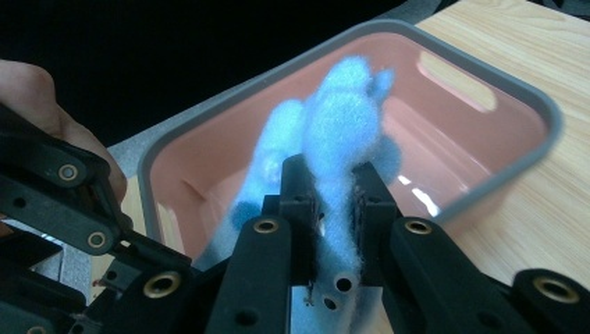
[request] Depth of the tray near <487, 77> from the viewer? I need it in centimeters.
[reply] Looks like 21.3 cm.
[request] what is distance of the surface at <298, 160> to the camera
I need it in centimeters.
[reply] Approximately 9.7 cm.
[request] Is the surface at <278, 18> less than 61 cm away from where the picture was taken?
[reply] Yes.
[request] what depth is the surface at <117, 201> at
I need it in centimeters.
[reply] 10.4 cm, roughly.
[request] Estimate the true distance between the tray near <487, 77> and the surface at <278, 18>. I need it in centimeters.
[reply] My estimate is 35.2 cm.
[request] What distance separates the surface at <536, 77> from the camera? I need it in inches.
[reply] That's 11.9 in.
